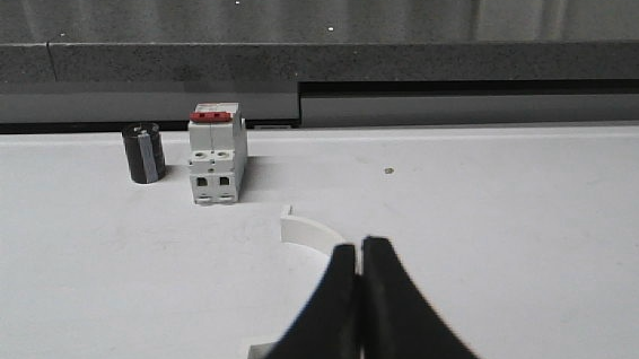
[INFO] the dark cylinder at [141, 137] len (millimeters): 51
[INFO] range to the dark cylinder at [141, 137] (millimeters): 465
